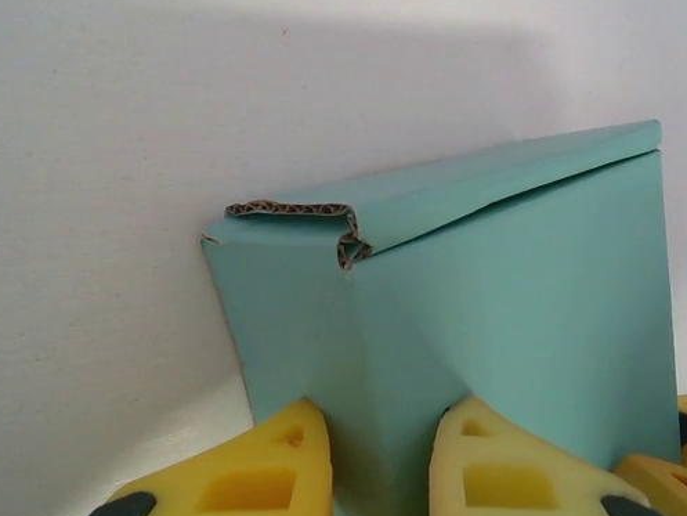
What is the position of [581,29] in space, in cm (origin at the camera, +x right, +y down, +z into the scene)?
(8.2, -7.8, 17.8)

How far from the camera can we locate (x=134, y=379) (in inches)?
3.83

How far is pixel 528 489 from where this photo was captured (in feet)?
0.218

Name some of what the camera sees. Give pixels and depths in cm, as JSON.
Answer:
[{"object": "box", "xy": [530, 292], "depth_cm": 9.9}]

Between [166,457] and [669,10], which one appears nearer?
[166,457]

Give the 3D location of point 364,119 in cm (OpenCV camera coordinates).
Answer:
(0.5, -3.2, 12.4)

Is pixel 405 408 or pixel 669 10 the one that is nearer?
pixel 405 408

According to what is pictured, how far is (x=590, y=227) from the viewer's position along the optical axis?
111 millimetres

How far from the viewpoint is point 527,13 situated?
0.158 m

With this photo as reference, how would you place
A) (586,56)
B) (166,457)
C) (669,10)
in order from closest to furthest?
1. (166,457)
2. (586,56)
3. (669,10)

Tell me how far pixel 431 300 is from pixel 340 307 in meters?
0.015

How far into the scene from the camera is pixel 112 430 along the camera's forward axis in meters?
0.096

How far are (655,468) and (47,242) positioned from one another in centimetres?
13.5

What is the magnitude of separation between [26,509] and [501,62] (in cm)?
15.0

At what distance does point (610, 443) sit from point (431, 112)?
90 millimetres

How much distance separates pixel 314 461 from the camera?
0.074 m

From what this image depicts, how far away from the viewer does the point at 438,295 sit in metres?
0.083

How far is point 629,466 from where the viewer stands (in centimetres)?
12.5
